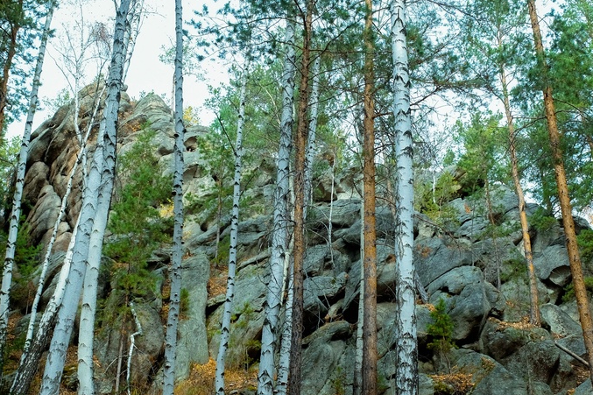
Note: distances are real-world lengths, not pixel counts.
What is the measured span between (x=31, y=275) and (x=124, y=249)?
125 inches

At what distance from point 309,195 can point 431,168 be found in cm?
1355

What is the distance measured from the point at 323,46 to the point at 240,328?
37.6 ft

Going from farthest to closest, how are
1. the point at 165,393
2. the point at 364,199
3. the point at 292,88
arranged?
the point at 364,199 > the point at 292,88 > the point at 165,393

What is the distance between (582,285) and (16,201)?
12.8m

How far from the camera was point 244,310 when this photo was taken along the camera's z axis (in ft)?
60.3

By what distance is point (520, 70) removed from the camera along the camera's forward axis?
1103 centimetres

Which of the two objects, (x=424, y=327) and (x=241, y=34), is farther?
(x=424, y=327)

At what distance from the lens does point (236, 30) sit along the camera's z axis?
33.1ft

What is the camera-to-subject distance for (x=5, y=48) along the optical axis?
13.8 metres

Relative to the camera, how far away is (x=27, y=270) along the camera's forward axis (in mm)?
16024

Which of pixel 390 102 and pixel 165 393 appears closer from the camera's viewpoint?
pixel 165 393

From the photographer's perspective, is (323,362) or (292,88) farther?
(323,362)

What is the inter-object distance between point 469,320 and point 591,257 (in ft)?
22.0

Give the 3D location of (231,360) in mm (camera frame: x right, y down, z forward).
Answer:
(-2252, 5666, 18087)

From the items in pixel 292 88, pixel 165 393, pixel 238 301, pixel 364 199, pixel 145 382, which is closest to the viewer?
pixel 165 393

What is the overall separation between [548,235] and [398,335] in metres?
18.2

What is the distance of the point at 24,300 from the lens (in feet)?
63.2

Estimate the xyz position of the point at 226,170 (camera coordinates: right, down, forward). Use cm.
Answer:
(-318, -120, 2401)

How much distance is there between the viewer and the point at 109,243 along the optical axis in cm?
1689

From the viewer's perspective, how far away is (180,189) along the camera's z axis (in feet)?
25.7

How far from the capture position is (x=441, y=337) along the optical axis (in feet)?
52.2

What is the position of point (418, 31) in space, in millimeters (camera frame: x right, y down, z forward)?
(2532, -3431, 11196)
